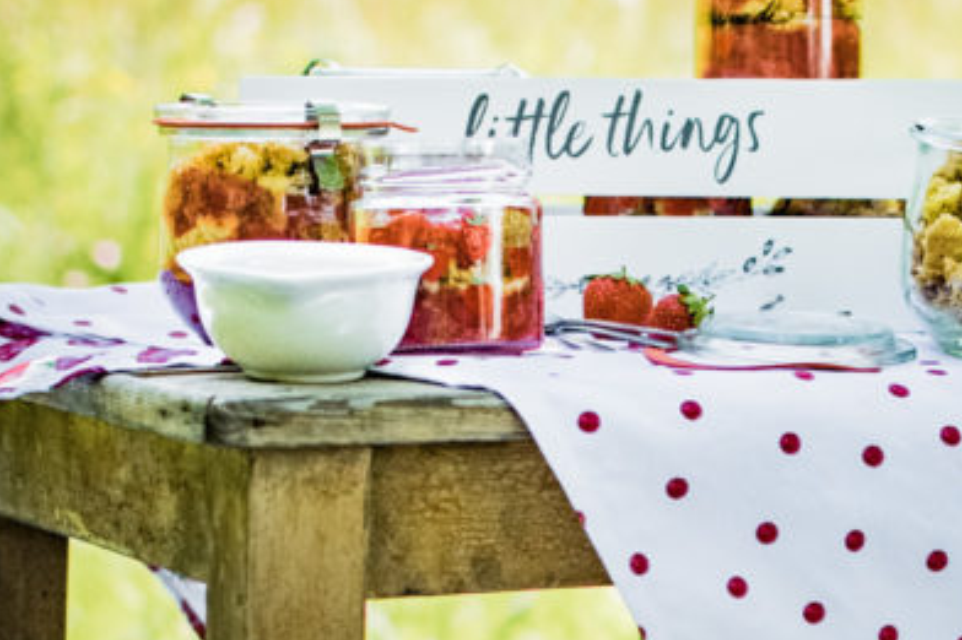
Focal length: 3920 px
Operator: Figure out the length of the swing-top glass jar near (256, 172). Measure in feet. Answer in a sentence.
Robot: The real-world length of the swing-top glass jar near (256, 172) comes to approximately 0.4ft.
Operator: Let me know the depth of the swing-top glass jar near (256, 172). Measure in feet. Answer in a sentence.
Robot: Seen from the camera, the swing-top glass jar near (256, 172) lies at a depth of 5.9ft.
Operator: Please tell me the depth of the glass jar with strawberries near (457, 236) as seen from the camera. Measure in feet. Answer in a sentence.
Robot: The range from the camera to the glass jar with strawberries near (457, 236) is 5.9ft.
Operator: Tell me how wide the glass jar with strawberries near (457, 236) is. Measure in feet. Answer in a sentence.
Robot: In reality, the glass jar with strawberries near (457, 236) is 0.3ft wide.
